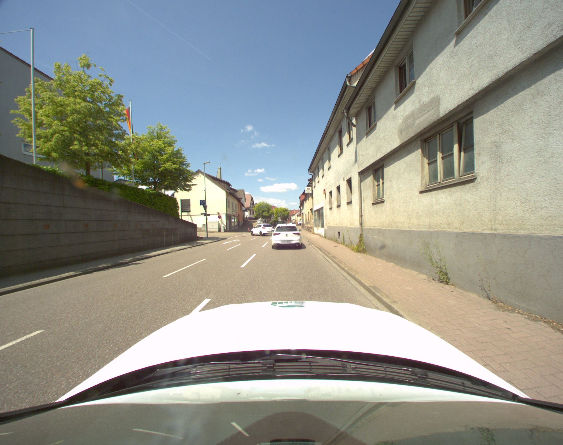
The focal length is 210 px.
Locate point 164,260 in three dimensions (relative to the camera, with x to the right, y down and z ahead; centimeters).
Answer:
(-534, 171, 932)

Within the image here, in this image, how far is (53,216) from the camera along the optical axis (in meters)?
8.12

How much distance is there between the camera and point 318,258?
8756 millimetres

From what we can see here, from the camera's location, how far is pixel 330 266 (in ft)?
23.0

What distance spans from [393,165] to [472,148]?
2705 millimetres

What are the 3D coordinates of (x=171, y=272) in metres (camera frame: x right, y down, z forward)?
(-3.52, 1.56, 6.52)

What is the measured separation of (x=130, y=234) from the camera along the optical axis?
1208cm

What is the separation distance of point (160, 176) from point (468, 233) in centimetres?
2070

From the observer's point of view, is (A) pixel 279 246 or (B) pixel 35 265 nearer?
(B) pixel 35 265

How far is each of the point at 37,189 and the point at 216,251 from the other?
23.1 feet

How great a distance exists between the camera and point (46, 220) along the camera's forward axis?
25.7 ft

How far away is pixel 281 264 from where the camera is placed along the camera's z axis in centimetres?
747

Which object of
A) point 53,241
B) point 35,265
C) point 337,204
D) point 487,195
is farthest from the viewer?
point 337,204

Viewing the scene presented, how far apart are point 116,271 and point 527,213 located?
10240mm

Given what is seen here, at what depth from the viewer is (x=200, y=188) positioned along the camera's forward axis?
3647 cm

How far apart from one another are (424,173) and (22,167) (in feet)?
41.2

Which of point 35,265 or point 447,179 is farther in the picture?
point 35,265

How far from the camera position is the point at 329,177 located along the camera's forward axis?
49.7 ft

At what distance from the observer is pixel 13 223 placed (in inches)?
272

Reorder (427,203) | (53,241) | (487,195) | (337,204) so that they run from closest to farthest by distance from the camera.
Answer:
(487,195), (427,203), (53,241), (337,204)

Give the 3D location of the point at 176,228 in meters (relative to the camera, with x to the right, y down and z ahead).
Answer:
(-8.77, 0.59, 16.95)

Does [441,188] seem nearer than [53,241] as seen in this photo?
Yes

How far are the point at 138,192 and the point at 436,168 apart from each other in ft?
59.8
